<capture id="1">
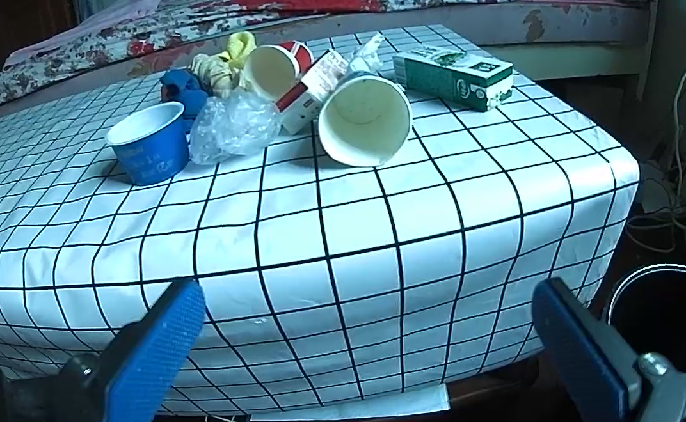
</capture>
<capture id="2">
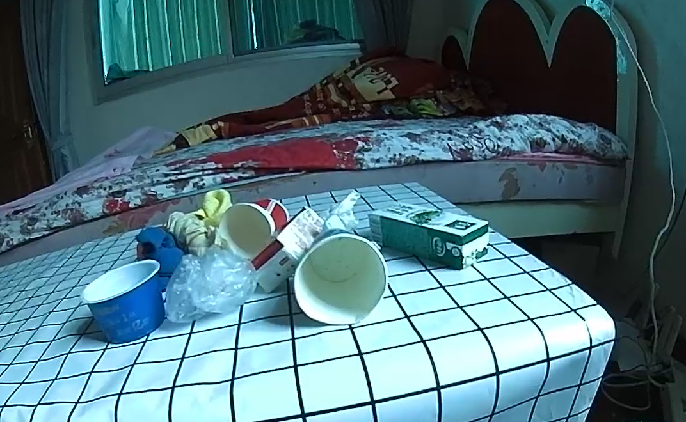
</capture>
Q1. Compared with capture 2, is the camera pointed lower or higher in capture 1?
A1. lower

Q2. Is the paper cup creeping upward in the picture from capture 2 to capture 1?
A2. yes

